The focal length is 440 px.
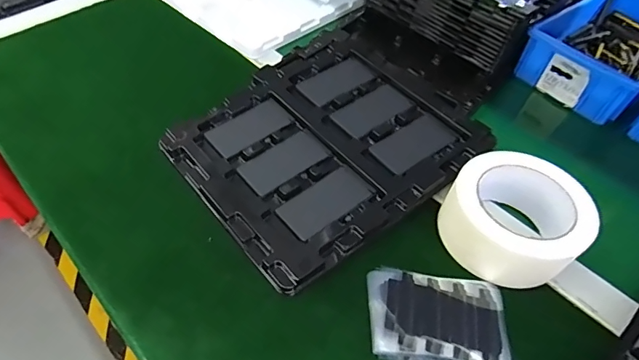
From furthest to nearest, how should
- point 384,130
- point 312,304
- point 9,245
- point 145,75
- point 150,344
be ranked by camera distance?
point 9,245
point 145,75
point 384,130
point 312,304
point 150,344

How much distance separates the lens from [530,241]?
1.205 feet

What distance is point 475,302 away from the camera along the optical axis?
0.38 m

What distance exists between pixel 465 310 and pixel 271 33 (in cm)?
42.8

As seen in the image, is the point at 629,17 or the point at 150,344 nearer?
the point at 150,344

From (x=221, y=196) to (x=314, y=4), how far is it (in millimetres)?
395

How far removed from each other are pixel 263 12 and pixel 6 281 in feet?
3.49

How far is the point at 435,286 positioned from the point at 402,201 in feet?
0.28

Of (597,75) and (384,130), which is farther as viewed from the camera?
(597,75)

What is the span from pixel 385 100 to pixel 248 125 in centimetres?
15.7

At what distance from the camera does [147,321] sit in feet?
1.10

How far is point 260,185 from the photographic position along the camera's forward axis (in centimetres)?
42.0

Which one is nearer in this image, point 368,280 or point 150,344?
point 150,344

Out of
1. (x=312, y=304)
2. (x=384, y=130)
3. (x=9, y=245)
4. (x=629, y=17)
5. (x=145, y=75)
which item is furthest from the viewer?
(x=9, y=245)

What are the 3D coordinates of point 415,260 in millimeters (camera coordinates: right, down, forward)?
(84, 73, 404)

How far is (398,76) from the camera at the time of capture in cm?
54.9

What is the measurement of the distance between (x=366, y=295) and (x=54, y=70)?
1.536 ft

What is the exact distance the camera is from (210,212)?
40.4cm

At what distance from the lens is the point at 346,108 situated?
0.50 metres

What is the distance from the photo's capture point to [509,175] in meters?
0.44

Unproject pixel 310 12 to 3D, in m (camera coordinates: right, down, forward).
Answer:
(-0.016, -0.242, 0.656)

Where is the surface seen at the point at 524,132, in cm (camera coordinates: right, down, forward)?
(27.0, -6.2, 63.1)

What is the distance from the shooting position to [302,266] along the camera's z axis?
0.36 meters
